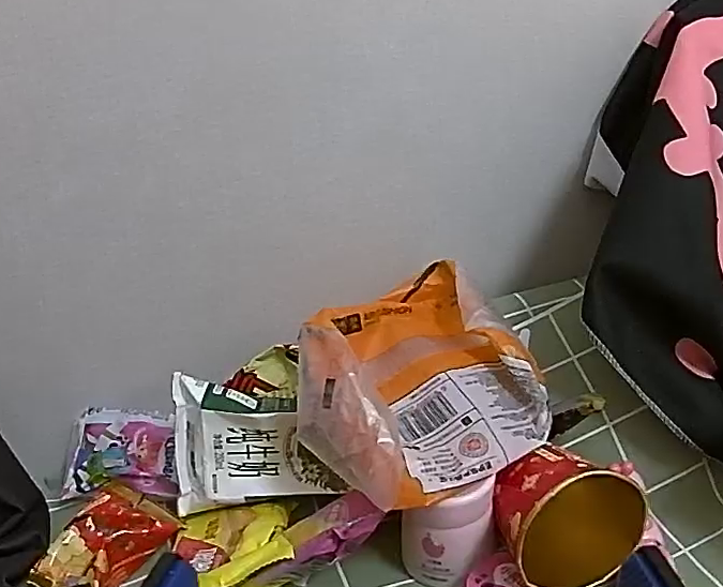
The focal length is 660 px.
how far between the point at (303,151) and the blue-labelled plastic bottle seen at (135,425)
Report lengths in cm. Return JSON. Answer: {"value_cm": null}
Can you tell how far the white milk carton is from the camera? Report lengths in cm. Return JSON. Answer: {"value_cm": 39.5}
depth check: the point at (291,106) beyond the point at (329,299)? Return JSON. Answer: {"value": false}
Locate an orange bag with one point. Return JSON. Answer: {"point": [412, 386]}
